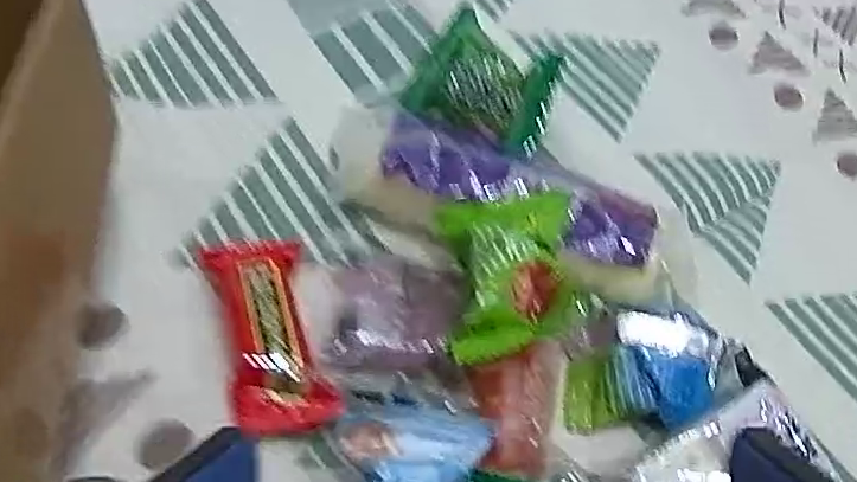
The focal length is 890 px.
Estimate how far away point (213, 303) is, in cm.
27.3
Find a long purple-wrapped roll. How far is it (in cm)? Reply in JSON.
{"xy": [397, 164], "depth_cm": 29.6}
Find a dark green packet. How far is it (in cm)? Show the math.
Pixel: (462, 83)
Edge pixels: (428, 52), (547, 118)
Span in pixels = √((547 − 428)² + (118 − 52)²) = 136 px
Actual span ≈ 5.3 cm
Depth = focal length × actual span / span in pixels = 890 × 5.3 / 136 = 34.7 cm
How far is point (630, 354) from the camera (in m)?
0.279
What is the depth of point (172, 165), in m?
0.303
